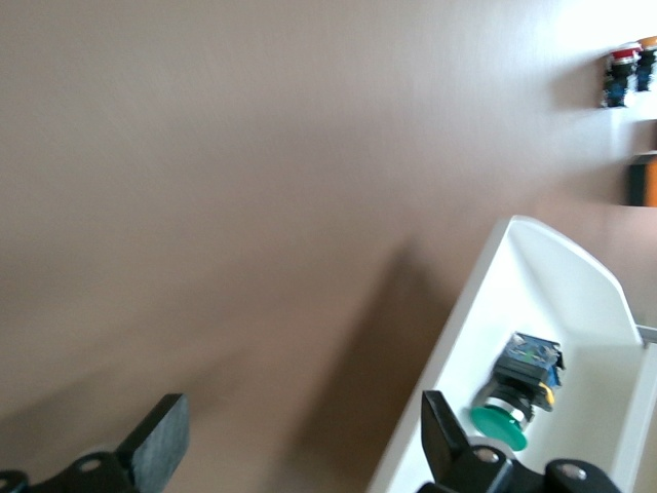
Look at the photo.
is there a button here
Yes
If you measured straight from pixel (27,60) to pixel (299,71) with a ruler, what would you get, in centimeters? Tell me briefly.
Estimated: 14.5cm.
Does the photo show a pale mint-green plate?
No
